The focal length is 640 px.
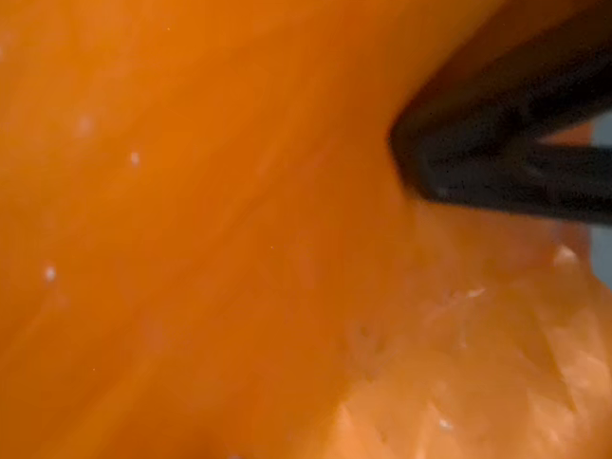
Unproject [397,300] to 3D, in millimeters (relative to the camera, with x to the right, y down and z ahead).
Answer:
(14, 11, 130)

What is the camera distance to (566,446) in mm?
158

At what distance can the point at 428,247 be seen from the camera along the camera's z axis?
13.4 cm

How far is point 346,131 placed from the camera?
0.338 feet

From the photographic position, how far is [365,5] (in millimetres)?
93

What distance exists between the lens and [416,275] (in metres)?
0.133

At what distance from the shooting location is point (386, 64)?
0.105 m

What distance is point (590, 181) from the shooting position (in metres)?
0.115

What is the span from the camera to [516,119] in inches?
4.34

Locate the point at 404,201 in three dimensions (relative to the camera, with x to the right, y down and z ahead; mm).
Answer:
(15, -5, 125)

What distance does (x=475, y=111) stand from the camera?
108mm
